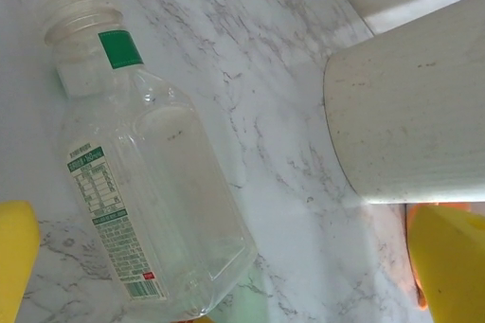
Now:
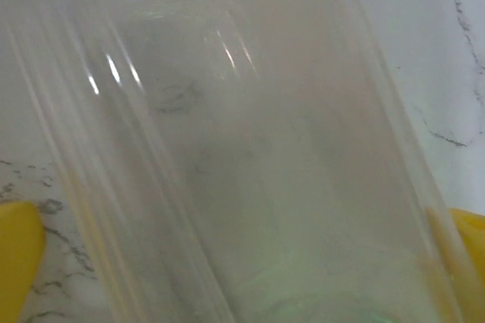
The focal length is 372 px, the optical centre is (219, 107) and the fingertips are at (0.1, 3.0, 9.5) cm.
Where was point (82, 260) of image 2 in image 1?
[86, 269]
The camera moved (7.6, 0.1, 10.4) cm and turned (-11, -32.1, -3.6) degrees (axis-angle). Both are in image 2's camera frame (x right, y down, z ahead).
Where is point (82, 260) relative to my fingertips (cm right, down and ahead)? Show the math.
Match in image 1: (86, 269)
Lens distortion: small
With the camera's turn undone = (86, 269) rotated by (11, 32.1, 3.6) degrees = (296, 182)
Shift in x = 296 − 82 = 214 px
Pixels from centre = 296 − 219 = 77 px
Depth = (focal length × move right − pixels from centre × move ahead) ÷ shift = (372 × 7.6 − 77 × 10.4) ÷ 214 = (2827.2 − 800.8) ÷ 214 = 2026.4 ÷ 214 = 9.5 cm
Right of the camera = (x − centre x) × depth ÷ focal length = (82 − 219) × 9.5 ÷ 372 = -3.5 cm
Down from the camera = (y − centre y) × depth ÷ focal length = (260 − 107) × 9.5 ÷ 372 = 3.9 cm
From the fingertips = (right, down, depth) − fingertips = (-3.5, 3.9, 9.5) − (0.1, 3.0, 9.5) = (-3.6, 0.9, 0.0) cm
If I closed now, would that point be between the fingertips? maybe
